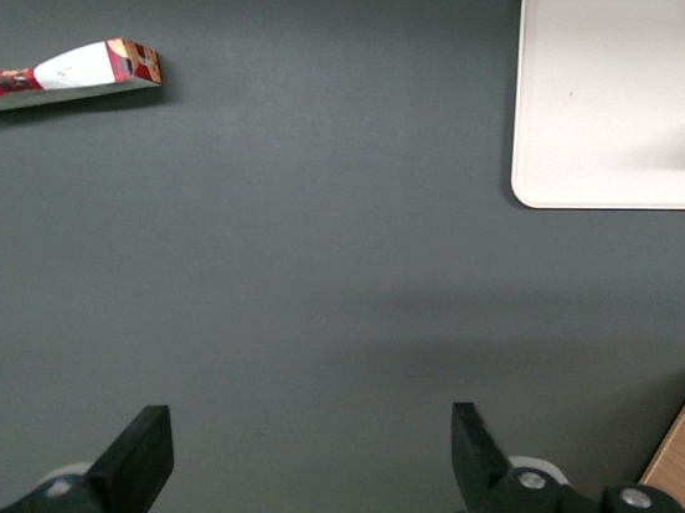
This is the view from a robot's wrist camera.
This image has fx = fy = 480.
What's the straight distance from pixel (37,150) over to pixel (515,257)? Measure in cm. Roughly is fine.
60 cm.
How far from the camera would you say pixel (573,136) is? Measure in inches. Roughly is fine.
22 in.
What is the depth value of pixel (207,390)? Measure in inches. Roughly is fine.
25 in.
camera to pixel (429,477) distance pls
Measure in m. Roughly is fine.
0.65 m.
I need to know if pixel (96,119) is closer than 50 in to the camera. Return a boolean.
True
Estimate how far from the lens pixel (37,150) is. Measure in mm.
575 mm.
